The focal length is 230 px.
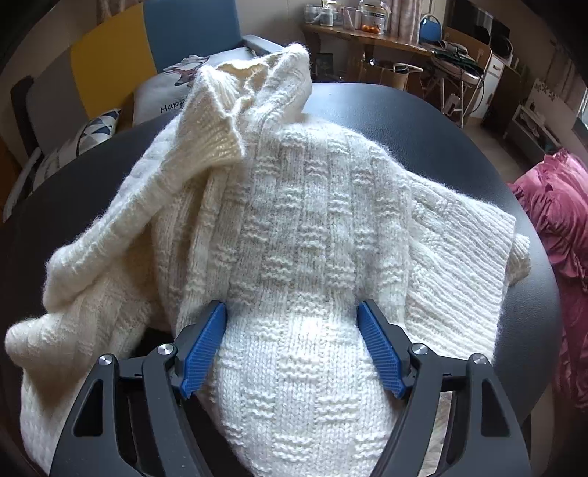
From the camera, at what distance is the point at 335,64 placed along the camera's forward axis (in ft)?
3.003

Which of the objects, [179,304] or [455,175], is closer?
[179,304]

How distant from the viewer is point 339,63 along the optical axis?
906mm

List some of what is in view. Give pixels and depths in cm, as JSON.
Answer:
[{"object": "cream knitted sweater", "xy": [294, 228], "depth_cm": 11.9}, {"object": "round black table", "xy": [433, 121], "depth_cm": 25.1}]

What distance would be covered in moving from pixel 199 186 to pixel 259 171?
1.46 inches

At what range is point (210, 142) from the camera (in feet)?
0.363

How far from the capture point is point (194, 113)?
0.101 meters

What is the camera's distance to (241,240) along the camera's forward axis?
0.382 ft

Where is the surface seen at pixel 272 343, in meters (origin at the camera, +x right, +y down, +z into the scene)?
(-0.007, 0.045, 0.096)

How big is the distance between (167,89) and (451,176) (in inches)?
31.55

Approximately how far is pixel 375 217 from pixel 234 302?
9.0 centimetres

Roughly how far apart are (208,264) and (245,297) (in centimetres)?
2.6

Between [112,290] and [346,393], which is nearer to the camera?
[346,393]

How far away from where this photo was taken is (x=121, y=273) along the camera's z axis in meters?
0.118

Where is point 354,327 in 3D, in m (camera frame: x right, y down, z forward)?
(0.032, 0.041, 0.104)

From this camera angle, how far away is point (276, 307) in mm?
107

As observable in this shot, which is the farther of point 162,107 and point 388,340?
point 162,107

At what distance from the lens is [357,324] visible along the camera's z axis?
106 millimetres
